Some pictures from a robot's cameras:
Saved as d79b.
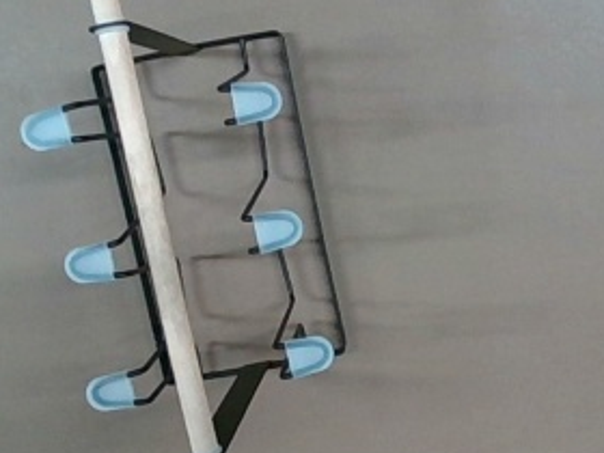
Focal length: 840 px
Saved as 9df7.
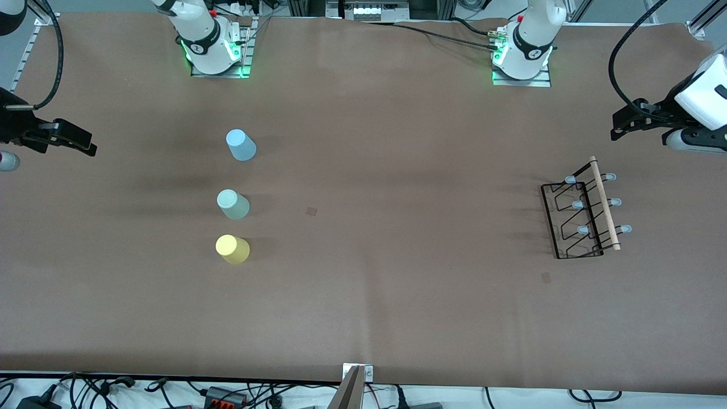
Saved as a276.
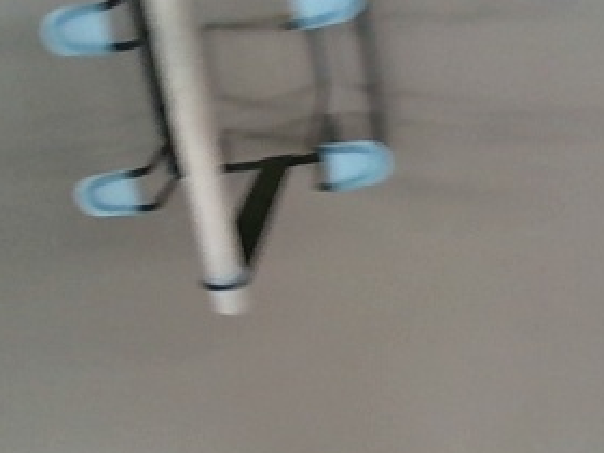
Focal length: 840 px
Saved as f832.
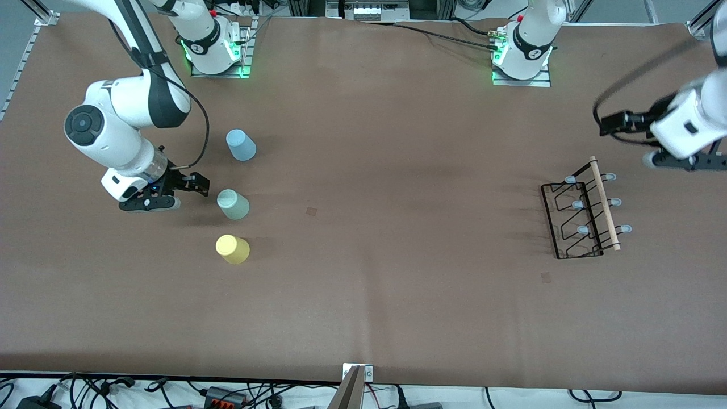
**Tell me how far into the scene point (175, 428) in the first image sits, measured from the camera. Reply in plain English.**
By my estimate, point (175, 428) in the first image is 0.621 metres from the camera.

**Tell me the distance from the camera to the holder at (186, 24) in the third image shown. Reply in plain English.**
From where the picture was taken, the holder at (186, 24) in the third image shown is about 0.320 metres away.

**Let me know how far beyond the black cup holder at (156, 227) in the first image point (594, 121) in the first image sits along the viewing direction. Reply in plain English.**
With the black cup holder at (156, 227) in the first image set to zero depth, point (594, 121) in the first image sits at 0.146 metres.

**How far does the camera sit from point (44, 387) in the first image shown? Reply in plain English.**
Point (44, 387) in the first image shown lies at roughly 0.626 metres from the camera.

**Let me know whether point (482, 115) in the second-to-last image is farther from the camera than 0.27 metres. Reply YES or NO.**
YES

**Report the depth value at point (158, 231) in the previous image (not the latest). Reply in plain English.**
Point (158, 231) in the previous image (not the latest) lies at roughly 0.549 metres from the camera.

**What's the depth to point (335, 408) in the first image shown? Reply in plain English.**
Relative to the camera, point (335, 408) in the first image shown sits at a depth of 0.608 metres.

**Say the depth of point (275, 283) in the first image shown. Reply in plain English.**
The picture puts point (275, 283) in the first image shown at a depth of 0.598 metres.

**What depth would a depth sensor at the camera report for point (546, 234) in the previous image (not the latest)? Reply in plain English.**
Point (546, 234) in the previous image (not the latest) lies at roughly 0.523 metres from the camera.

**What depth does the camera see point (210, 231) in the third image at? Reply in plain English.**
In camera coordinates, point (210, 231) in the third image has a depth of 0.349 metres.

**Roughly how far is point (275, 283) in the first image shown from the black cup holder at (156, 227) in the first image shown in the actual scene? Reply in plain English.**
The distance of point (275, 283) in the first image shown from the black cup holder at (156, 227) in the first image shown is about 0.195 metres.

